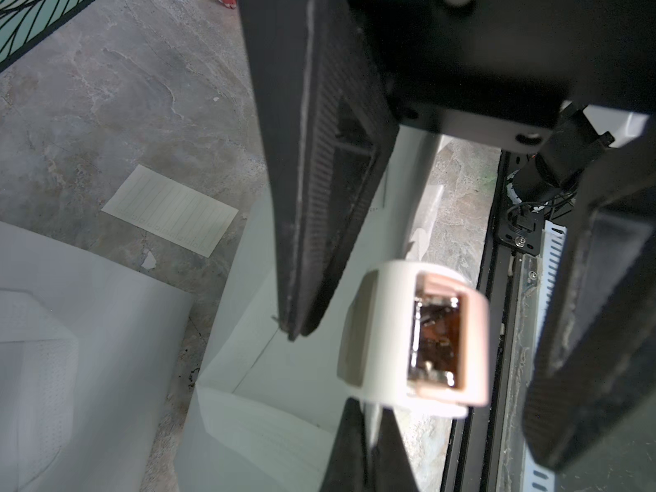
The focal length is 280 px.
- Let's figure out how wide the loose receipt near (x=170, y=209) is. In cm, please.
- roughly 6.8 centimetres
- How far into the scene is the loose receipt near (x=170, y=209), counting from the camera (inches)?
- That's 13.7 inches.
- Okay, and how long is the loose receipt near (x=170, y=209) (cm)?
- Approximately 14.0 centimetres.
